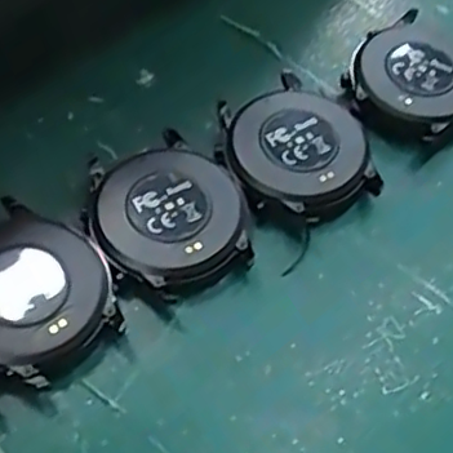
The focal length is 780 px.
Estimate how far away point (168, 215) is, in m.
0.221
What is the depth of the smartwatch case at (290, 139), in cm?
24.2
